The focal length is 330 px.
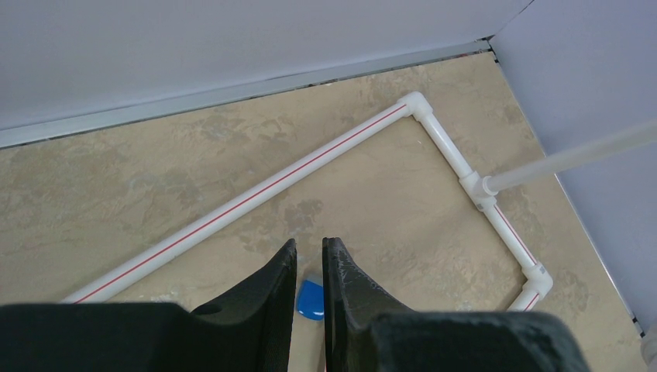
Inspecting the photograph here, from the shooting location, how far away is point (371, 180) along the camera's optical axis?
1.723ft

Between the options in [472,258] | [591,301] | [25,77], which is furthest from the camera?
[591,301]

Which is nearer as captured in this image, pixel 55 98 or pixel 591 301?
pixel 55 98

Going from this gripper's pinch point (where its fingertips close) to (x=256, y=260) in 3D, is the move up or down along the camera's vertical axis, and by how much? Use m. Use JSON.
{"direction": "down", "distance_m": 0.068}

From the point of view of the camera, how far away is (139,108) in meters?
0.437

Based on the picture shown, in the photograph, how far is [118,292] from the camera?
0.363 m

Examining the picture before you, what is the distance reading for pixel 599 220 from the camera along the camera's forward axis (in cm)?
67.8

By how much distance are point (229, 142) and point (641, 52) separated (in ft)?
2.251

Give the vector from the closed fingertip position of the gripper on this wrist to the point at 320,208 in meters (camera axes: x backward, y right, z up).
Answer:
(-0.336, -0.011, -0.002)

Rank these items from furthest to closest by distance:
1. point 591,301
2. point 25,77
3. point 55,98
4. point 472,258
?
point 591,301 → point 472,258 → point 55,98 → point 25,77

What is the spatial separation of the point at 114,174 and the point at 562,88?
2.634 feet

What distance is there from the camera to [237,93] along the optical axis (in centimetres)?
49.2

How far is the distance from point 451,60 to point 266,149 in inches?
16.96

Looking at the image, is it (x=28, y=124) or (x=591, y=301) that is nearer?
(x=28, y=124)

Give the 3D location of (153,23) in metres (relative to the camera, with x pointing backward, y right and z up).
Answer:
(-0.334, -0.182, 0.168)

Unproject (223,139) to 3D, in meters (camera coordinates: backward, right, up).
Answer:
(-0.463, -0.153, 0.069)

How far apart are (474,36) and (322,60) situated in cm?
38.5

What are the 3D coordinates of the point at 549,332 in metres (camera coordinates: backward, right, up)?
(-0.033, 0.022, -0.014)

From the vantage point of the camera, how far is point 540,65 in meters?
0.695

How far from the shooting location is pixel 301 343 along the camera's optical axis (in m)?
0.423

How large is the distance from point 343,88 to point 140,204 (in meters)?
0.349

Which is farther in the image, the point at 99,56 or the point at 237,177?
the point at 237,177

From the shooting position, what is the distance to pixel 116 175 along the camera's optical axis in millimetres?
405

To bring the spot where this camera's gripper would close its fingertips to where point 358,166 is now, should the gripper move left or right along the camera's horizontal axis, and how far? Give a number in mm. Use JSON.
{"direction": "right", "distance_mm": 47}

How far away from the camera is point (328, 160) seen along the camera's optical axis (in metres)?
0.494

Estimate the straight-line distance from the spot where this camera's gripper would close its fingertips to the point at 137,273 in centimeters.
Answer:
31.4

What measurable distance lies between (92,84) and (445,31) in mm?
579
